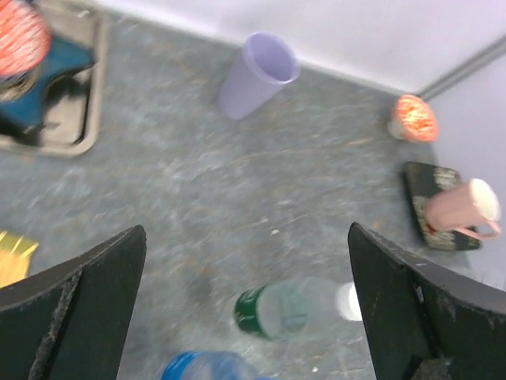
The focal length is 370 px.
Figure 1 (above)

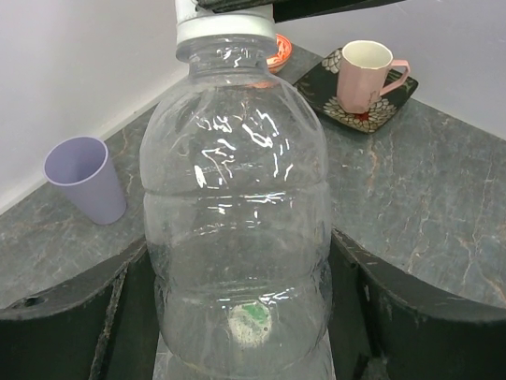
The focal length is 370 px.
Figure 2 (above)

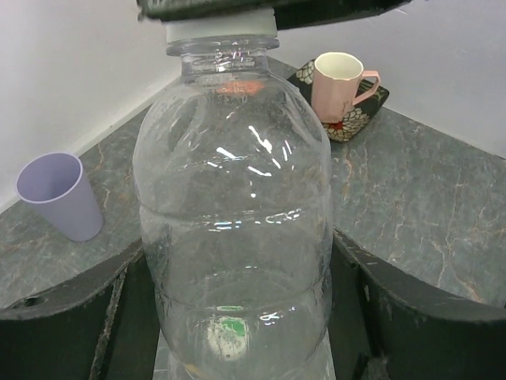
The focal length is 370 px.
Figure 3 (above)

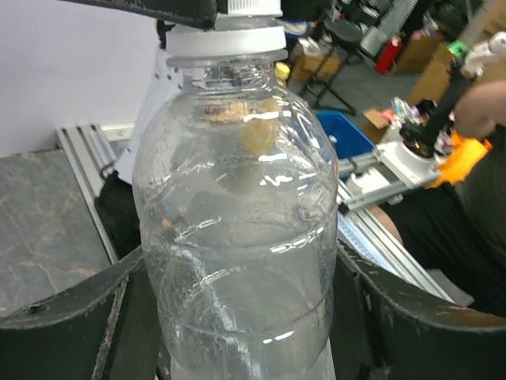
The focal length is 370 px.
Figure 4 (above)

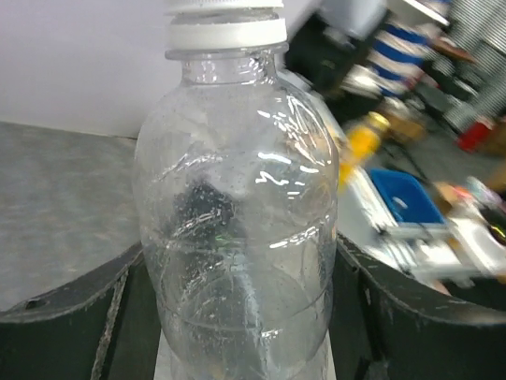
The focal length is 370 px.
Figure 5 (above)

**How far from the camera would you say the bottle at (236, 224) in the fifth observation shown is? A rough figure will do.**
Approximately 9 cm.

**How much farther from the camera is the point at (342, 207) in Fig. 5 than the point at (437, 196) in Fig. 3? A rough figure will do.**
28 cm.

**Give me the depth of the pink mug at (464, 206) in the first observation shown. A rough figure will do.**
Approximately 68 cm.

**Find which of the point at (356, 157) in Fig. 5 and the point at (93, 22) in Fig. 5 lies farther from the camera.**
The point at (356, 157) in Fig. 5.

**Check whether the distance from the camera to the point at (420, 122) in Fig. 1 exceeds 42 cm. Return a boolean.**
True

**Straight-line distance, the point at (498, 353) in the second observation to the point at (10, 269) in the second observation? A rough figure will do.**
Approximately 64 cm.

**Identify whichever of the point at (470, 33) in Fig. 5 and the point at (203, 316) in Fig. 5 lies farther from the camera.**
The point at (470, 33) in Fig. 5.

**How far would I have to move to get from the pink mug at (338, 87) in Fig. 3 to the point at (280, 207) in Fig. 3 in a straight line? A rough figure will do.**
Approximately 58 cm.

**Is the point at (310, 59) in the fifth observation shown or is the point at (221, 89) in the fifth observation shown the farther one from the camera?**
The point at (310, 59) in the fifth observation shown.

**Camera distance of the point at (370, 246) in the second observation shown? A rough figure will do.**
Approximately 54 cm.

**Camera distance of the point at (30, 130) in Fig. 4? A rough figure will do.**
Approximately 72 cm.

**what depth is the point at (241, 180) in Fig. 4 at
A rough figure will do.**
Approximately 9 cm.

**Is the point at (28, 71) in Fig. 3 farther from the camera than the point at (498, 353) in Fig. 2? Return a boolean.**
True

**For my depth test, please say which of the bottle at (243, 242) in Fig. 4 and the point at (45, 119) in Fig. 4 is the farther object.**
The point at (45, 119) in Fig. 4.

